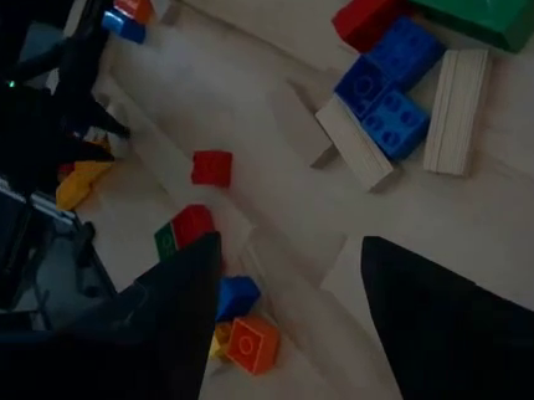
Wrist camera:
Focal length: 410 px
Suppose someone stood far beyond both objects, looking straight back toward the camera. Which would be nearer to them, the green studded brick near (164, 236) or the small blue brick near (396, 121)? the green studded brick
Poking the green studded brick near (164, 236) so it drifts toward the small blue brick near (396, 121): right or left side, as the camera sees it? left
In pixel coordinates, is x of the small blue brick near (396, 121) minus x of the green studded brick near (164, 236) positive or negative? positive
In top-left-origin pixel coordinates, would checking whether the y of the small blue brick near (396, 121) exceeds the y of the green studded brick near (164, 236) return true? no
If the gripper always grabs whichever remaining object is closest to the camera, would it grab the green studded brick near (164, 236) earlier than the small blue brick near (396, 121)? no
